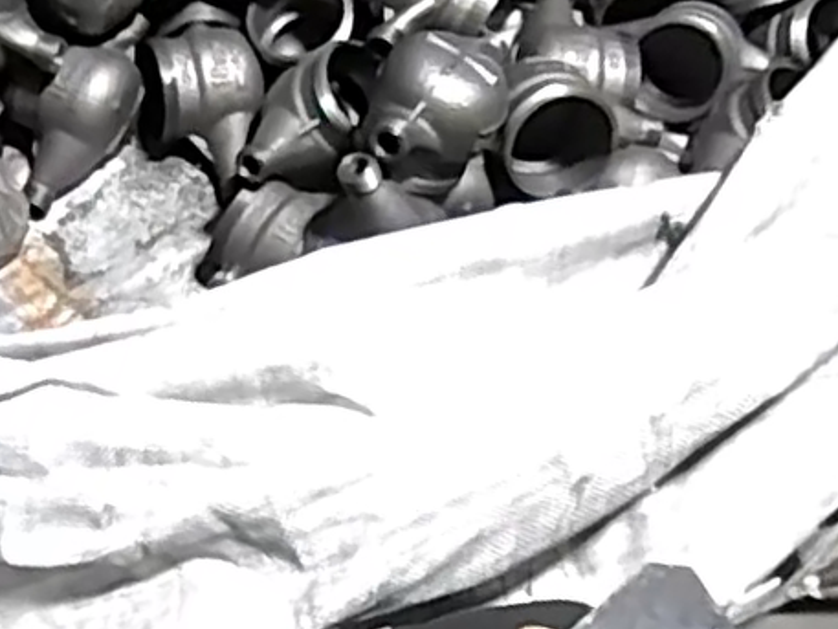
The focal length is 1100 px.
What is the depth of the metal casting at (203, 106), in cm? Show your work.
Endpoints: (224, 26), (224, 193)
True span ≈ 12.5 cm
Apparent span = 193 − 26 = 167 px
Depth = focal length × true span / apparent span = 1100 × 12.5 / 167 = 82.3 cm
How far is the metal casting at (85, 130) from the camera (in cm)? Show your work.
Endpoints: (126, 53), (30, 204)
True span ≈ 13.1 cm
Apparent span = √((126 − 30)² + (204 − 53)²) = 179 px
Depth = focal length × true span / apparent span = 1100 × 13.1 / 179 = 80.5 cm
